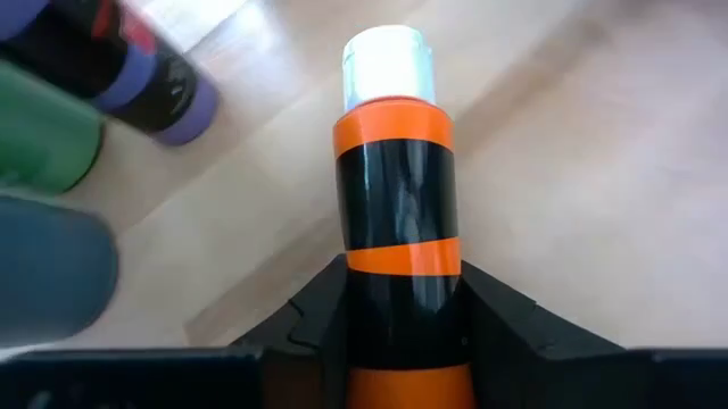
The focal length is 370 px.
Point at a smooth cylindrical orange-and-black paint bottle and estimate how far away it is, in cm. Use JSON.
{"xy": [407, 350], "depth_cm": 7.9}
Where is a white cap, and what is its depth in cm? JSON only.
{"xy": [388, 52], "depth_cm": 9.6}
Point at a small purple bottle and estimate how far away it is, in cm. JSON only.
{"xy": [80, 41], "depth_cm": 9.2}
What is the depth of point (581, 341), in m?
0.060
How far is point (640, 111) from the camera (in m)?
0.116
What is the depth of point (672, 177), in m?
0.111
